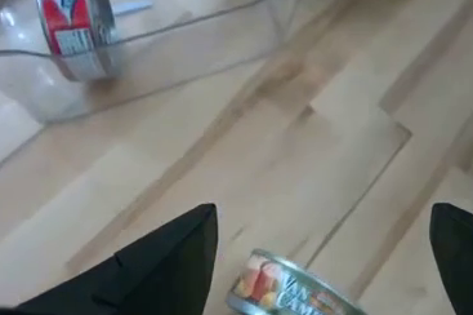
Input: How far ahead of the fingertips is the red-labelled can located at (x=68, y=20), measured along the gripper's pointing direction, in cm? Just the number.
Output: 19.0
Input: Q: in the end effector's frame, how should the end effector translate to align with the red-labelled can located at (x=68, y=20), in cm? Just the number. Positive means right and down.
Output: -15.8, -4.0
